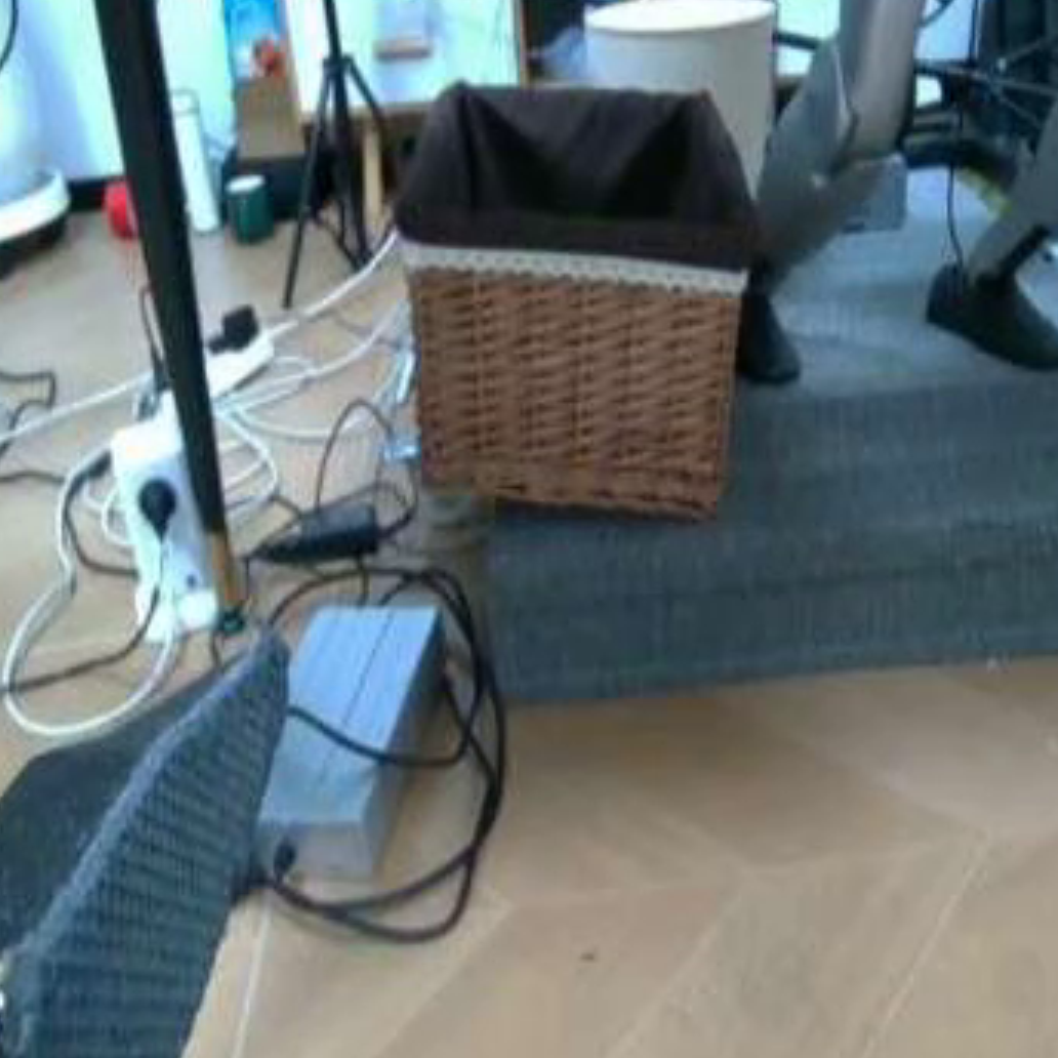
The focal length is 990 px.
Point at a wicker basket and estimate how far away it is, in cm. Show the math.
Location: (573, 370)
Edge pixels: (419, 344), (734, 378)
Size in pixels = √((734 − 419)² + (378 − 344)²) = 317 px
Real size ≈ 28.9 cm
Distance = focal length × real size / size in pixels = 990 × 28.9 / 317 = 90.3 cm
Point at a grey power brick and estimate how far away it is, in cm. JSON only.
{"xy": [367, 662], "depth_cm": 96.0}
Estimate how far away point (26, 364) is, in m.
1.742
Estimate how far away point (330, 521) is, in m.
1.210
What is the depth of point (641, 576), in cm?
93.7
